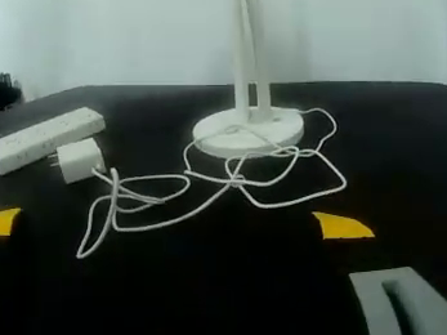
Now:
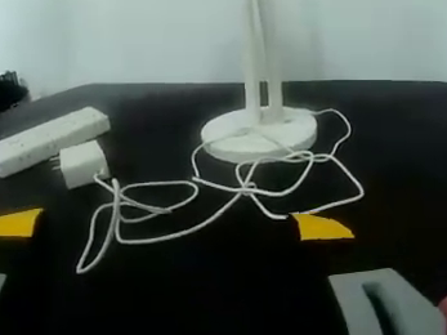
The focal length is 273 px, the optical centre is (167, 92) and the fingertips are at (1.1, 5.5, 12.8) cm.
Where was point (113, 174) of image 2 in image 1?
[111, 168]
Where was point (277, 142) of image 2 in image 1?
[265, 139]
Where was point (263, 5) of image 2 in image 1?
[252, 8]
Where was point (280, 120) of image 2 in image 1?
[268, 119]
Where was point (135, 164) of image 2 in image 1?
[128, 160]
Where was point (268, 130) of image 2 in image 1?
[257, 128]
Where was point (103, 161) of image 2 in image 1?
[100, 157]
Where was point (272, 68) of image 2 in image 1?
[261, 70]
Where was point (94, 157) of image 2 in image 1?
[92, 153]
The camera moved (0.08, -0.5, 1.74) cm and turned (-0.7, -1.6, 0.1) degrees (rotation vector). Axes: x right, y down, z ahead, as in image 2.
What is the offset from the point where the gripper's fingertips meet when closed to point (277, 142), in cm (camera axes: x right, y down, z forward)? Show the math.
In image 1: (265, 139)
Lens distortion: small
Without the rotation = (265, 139) rotated by (0.7, 1.6, -0.1) degrees = (274, 136)
Shift in y = 136 − 142 = -6 px, too small to triangulate
Depth by eye ≈ 27.1 cm
Right of the camera ≈ 11.7 cm
Down from the camera ≈ 5.3 cm
Offset = (right, down, depth) − fingertips = (11.7, 5.3, 27.1) − (1.1, 5.5, 12.8) = (10.6, -0.2, 14.3) cm
Between the fingers? no
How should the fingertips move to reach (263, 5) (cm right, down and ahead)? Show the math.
In image 1: (252, 8)
Lens distortion: too large to triangulate
Depth by eye ≈ 30.1 cm
Right of the camera ≈ 11.4 cm
Down from the camera ≈ -10.4 cm
Offset = (right, down, depth) − fingertips = (11.4, -10.4, 30.1) − (1.1, 5.5, 12.8) = (10.3, -15.9, 17.3) cm
Between the fingers? no
